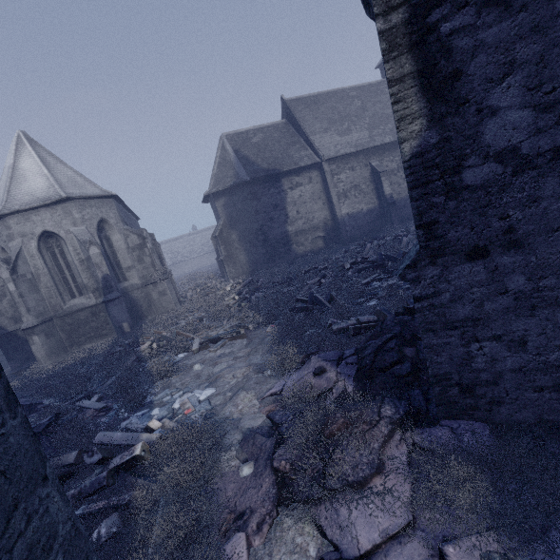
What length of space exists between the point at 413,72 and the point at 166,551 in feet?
16.8

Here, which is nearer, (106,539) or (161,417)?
(106,539)

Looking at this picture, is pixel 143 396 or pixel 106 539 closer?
pixel 106 539

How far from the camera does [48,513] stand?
227 cm

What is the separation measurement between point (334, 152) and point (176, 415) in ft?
74.0

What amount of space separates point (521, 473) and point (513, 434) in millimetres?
340

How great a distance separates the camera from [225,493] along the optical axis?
3852mm

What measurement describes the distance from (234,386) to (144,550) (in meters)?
3.71

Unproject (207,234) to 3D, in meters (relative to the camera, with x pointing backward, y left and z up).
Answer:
(-76.38, 18.18, 11.56)

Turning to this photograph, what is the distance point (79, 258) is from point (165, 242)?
206ft

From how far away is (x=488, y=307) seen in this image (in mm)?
2948

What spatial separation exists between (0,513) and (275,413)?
12.4 ft

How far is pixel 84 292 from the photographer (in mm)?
15586

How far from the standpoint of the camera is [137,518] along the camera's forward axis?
11.6 feet

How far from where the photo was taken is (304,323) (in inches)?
314

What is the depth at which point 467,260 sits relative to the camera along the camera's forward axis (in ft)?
9.52

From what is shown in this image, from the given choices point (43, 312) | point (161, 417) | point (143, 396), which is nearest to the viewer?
point (161, 417)

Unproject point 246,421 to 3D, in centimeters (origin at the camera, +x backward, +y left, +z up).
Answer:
(-527, 58, -244)

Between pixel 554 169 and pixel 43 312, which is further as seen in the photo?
pixel 43 312

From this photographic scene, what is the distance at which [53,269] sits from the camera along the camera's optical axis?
15.1m

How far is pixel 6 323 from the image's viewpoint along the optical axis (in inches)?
614

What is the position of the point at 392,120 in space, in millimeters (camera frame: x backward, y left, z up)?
(-26558, -9784, 13966)

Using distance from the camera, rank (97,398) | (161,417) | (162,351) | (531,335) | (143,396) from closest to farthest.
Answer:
(531,335)
(161,417)
(143,396)
(97,398)
(162,351)
